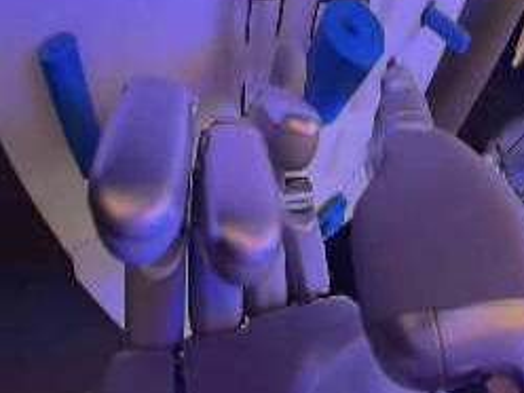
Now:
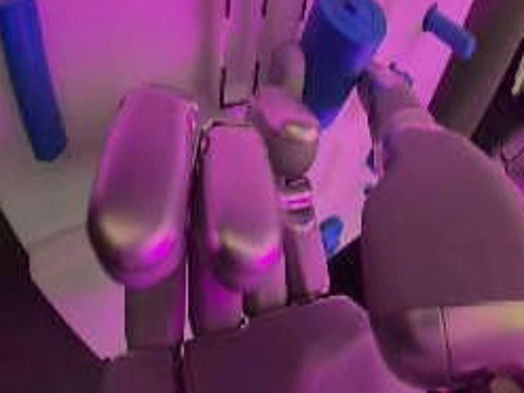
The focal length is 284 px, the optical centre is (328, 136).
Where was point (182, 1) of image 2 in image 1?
[204, 35]
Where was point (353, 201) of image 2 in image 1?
[357, 183]
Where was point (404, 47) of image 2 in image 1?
[402, 43]
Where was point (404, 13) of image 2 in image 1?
[404, 15]
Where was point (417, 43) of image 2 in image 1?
[415, 37]
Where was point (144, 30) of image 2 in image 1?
[171, 65]
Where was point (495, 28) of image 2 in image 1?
[493, 11]
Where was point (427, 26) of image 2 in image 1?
[425, 22]
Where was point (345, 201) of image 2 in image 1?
[349, 184]
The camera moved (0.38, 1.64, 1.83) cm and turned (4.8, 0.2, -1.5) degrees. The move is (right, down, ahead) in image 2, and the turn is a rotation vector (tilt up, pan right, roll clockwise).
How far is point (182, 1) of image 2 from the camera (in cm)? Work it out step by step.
Match in image 1: (204, 35)
Lens distortion: too large to triangulate
Depth by eye ≈ 10.1 cm
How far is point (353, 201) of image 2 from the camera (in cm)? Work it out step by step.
Match in image 1: (357, 183)
Lens distortion: too large to triangulate
Depth by eye ≈ 33.1 cm
